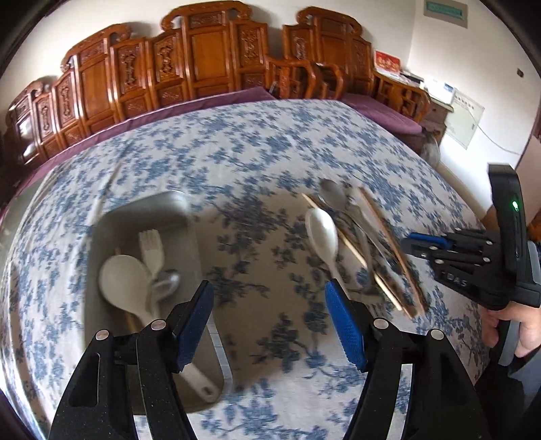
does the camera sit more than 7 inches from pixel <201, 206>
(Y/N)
Y.

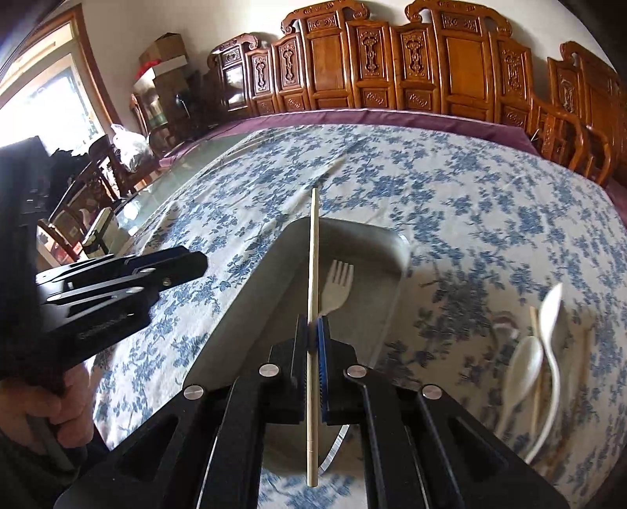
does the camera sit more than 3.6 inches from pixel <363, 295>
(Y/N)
Y.

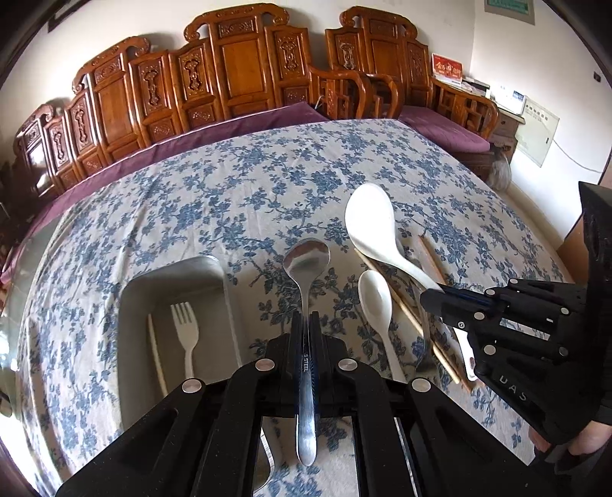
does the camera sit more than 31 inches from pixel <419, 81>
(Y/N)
Y.

